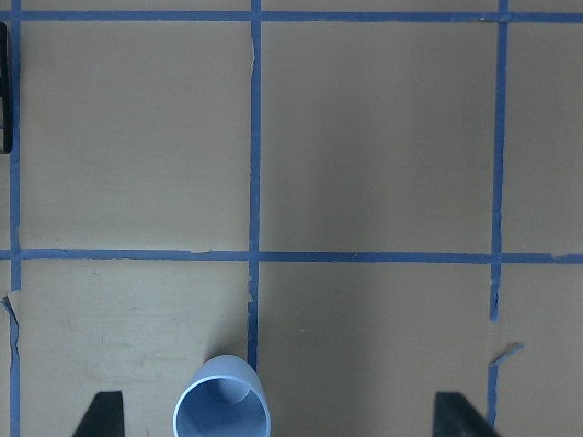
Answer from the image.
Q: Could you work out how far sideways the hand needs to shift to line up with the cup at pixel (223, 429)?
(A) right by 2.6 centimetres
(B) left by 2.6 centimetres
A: (B)
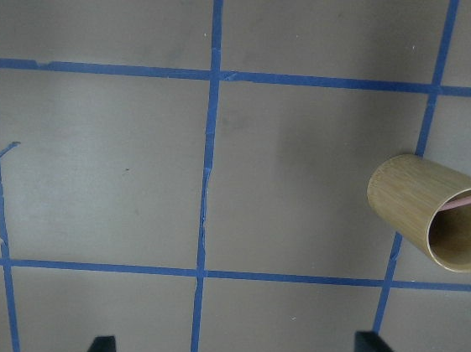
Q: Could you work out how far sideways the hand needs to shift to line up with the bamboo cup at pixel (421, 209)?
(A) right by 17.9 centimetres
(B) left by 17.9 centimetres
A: (A)
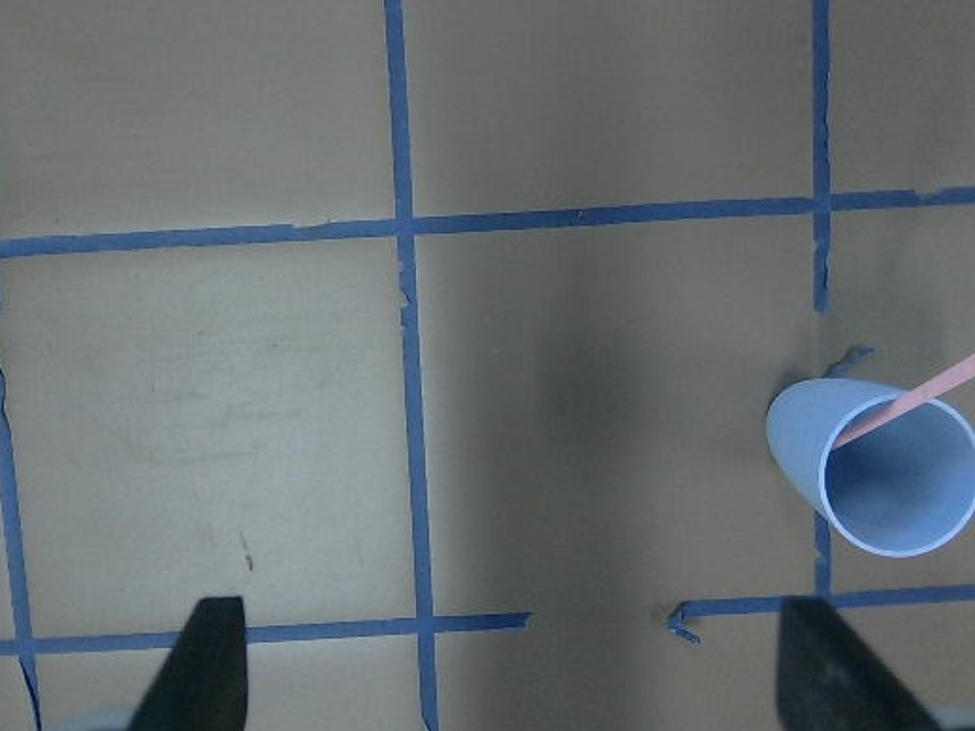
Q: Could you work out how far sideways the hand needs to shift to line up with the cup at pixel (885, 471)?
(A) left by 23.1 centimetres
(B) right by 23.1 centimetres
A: (B)
